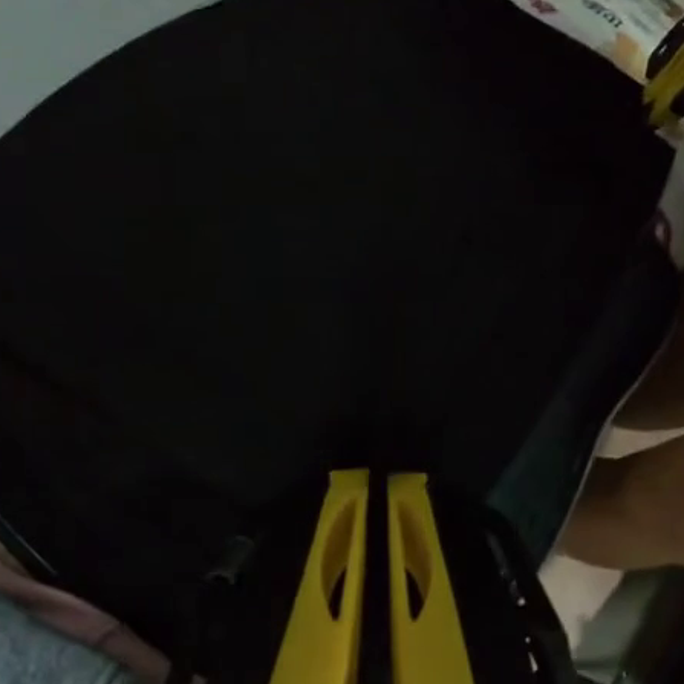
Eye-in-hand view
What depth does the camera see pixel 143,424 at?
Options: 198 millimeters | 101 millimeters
198 millimeters
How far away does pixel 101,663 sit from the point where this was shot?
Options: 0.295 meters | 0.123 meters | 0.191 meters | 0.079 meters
0.123 meters
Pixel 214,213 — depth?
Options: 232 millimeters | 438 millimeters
232 millimeters
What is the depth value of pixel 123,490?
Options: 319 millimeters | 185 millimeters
185 millimeters
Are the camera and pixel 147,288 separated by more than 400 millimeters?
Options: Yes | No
No
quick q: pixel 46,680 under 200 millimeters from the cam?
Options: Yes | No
Yes
